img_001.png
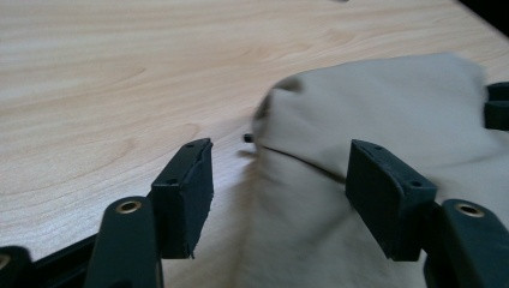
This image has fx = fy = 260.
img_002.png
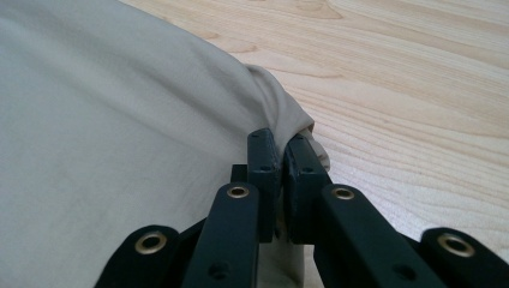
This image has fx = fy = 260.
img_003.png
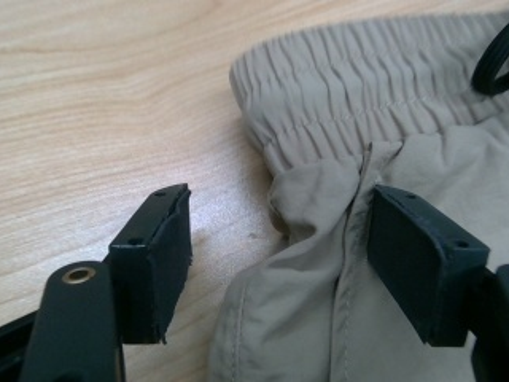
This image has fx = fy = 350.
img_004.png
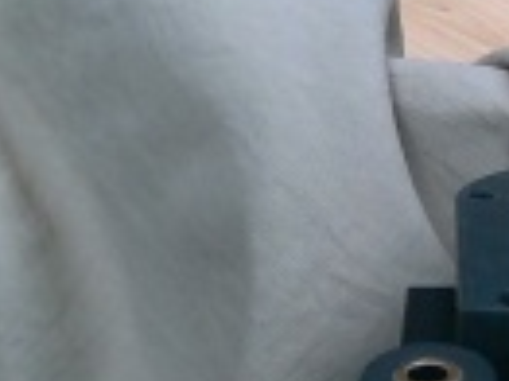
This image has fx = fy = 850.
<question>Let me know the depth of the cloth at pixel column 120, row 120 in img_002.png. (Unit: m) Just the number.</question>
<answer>0.139</answer>
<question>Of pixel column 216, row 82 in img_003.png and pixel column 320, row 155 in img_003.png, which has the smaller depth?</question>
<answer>pixel column 320, row 155 in img_003.png</answer>
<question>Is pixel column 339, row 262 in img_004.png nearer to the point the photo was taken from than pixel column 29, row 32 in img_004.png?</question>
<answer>yep</answer>
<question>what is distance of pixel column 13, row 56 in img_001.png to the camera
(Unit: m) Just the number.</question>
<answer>0.177</answer>
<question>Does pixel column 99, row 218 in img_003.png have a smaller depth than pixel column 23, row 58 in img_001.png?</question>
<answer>yep</answer>
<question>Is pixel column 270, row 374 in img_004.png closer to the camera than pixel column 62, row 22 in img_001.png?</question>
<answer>yep</answer>
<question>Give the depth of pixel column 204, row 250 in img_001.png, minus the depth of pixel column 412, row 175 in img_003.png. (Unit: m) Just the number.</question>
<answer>0.029</answer>
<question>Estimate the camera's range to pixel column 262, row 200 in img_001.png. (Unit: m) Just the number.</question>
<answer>0.158</answer>
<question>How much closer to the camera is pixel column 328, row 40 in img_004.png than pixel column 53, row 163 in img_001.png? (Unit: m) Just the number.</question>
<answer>0.034</answer>
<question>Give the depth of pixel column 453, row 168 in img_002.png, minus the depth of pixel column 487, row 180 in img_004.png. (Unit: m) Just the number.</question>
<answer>0.046</answer>
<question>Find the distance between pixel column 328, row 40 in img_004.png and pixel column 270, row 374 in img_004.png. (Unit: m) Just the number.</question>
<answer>0.044</answer>
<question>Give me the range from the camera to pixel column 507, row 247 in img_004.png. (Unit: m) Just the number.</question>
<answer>0.081</answer>
